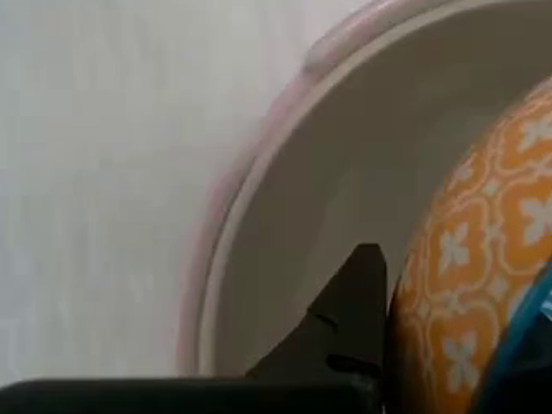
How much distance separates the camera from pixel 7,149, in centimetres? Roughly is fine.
19 centimetres
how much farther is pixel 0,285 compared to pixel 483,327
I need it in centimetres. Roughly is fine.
13 centimetres
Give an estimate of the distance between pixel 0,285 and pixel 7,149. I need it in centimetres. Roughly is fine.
5 centimetres
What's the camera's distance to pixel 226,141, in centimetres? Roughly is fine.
19 centimetres
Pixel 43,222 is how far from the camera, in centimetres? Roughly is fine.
19 centimetres
